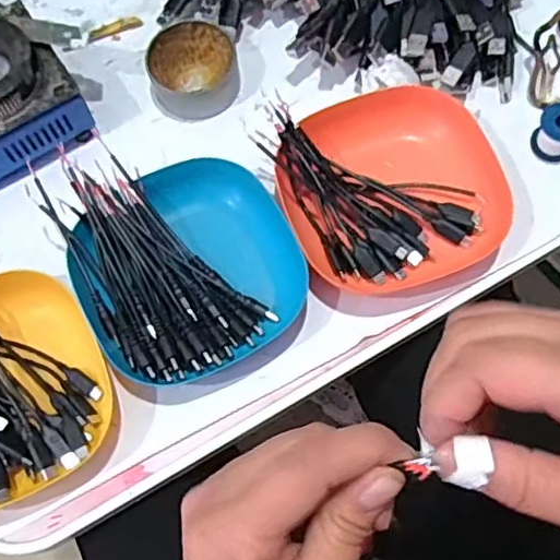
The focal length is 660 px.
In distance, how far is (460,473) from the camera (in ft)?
0.700

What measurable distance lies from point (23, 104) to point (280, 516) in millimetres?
359

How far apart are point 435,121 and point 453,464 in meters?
0.293

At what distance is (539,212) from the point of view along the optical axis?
45.1 centimetres

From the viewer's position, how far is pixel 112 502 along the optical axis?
1.290 ft

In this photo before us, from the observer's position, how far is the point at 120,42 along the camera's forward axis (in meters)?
0.525

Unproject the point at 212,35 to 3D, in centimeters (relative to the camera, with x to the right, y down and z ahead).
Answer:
(-4.8, -17.3, 50.0)

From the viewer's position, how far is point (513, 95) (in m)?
0.486

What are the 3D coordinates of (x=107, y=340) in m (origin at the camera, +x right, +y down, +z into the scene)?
(-0.106, 0.038, 0.406)

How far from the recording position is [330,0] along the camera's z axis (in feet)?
1.622

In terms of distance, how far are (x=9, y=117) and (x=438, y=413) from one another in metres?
0.361

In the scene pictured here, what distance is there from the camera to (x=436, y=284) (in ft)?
1.412

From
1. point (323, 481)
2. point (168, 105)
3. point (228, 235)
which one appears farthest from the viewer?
point (168, 105)

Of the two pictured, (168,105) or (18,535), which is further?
(168,105)

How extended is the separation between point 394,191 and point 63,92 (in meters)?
0.230

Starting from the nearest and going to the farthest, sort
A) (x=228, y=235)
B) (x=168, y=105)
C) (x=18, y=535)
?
1. (x=18, y=535)
2. (x=228, y=235)
3. (x=168, y=105)

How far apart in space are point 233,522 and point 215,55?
38.5 centimetres

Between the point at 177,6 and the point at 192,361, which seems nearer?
the point at 192,361

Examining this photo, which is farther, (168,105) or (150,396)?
(168,105)

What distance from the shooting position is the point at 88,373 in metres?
0.414

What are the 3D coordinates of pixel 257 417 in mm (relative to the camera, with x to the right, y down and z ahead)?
(-14, 88, 407)

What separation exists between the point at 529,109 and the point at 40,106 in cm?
33.6

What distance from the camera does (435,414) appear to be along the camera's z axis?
0.218m
